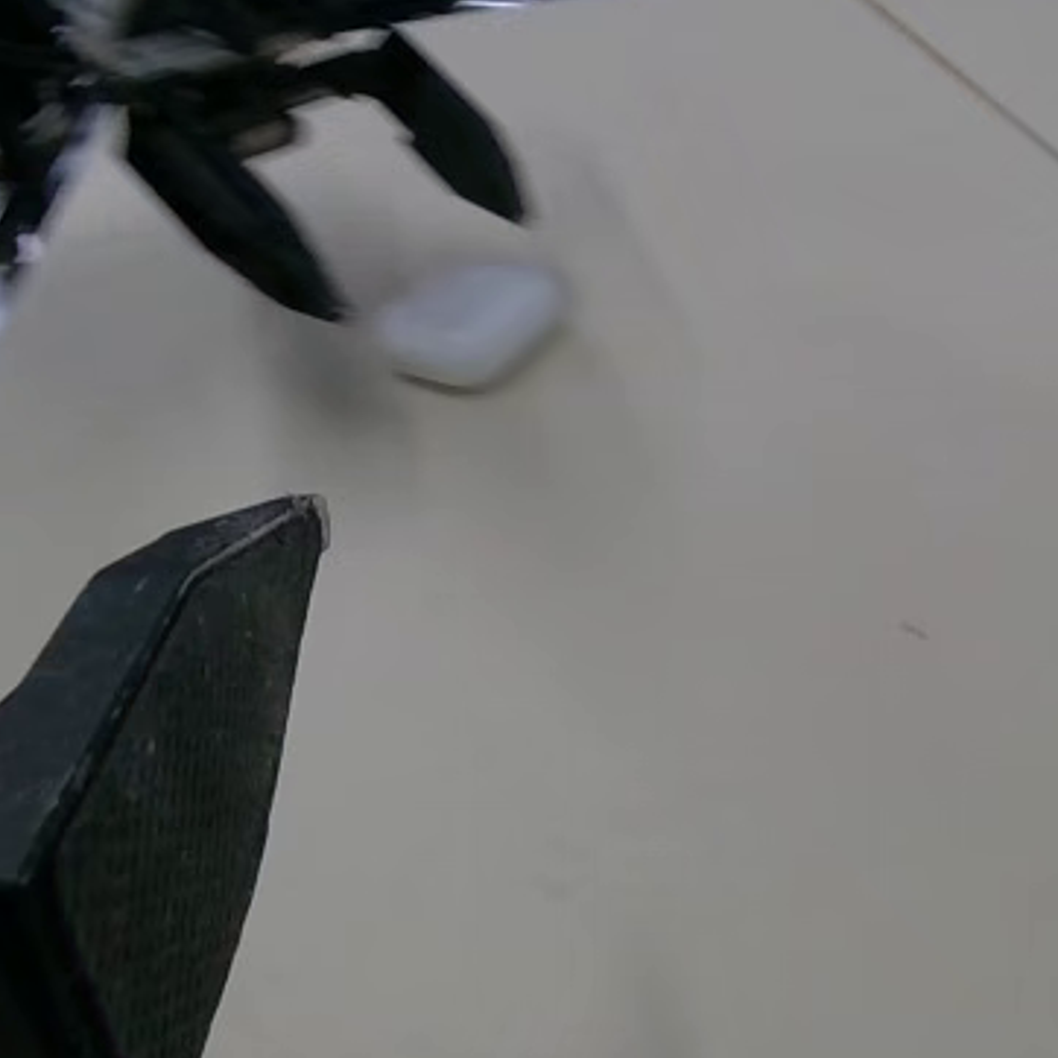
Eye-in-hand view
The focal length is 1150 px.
The case measures 6.1cm across.
